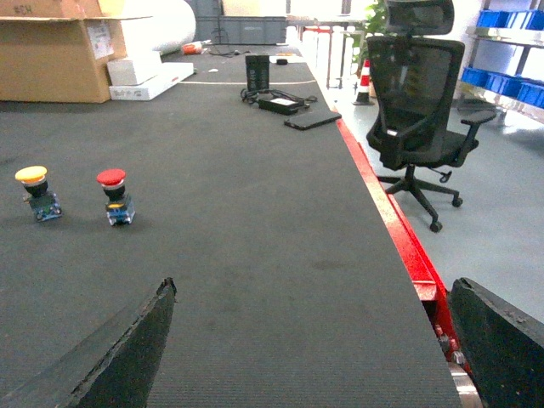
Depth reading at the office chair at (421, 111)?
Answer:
168.8 centimetres
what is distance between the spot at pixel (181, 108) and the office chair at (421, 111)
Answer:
118.9 centimetres
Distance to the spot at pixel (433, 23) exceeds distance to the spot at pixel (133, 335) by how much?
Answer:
136.0 centimetres
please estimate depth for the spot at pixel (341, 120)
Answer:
99.4 centimetres
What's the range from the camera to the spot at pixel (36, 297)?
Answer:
39.2 centimetres
